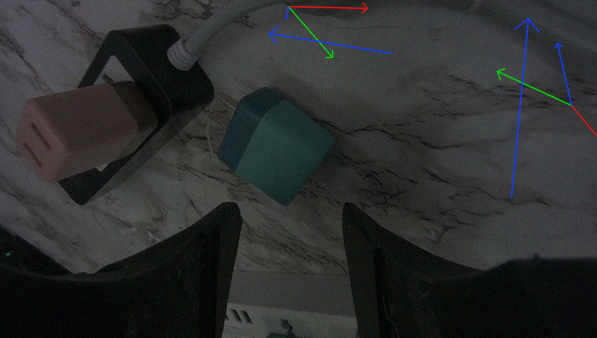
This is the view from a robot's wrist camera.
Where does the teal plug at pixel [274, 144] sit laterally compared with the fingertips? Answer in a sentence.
Laterally, the teal plug at pixel [274, 144] lies away from the gripper tips by 6 mm to the left.
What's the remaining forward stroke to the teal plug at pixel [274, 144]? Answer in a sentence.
Only counting the approach direction, the teal plug at pixel [274, 144] is forward of the fingertip plane by 16 mm.
